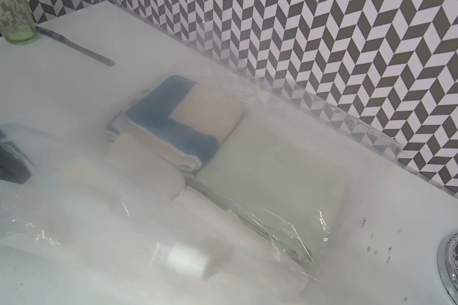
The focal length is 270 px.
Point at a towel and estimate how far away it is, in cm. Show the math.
Position in the image: (184, 119)
Endpoints: (137, 101), (224, 140)
Size in pixels = sqrt((224 - 137)**2 + (140 - 101)**2) = 95 px
True size ~ 17.7 cm
Distance from the camera = focal length * true size / size in pixels = 270 * 17.7 / 95 = 50.3 cm
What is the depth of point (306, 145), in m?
0.52
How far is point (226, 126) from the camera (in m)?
0.51
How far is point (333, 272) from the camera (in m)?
0.38
